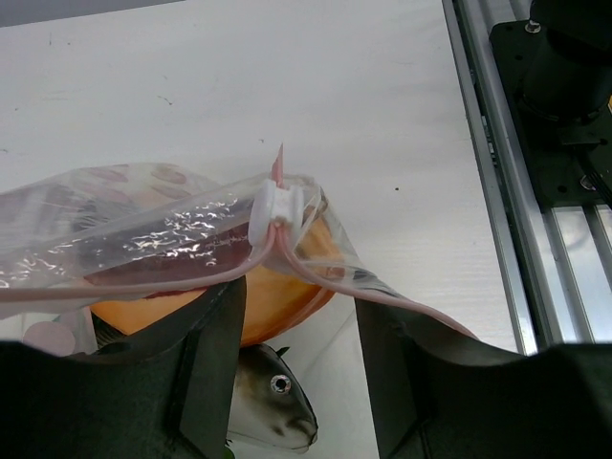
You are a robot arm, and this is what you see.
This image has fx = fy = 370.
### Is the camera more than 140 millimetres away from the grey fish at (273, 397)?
yep

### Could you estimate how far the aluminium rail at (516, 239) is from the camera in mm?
277 millimetres

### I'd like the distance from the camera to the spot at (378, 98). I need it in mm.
353 millimetres

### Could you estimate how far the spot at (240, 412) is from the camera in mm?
199 millimetres

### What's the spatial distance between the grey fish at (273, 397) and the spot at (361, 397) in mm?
77 millimetres

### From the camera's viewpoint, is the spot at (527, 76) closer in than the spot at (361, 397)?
nope

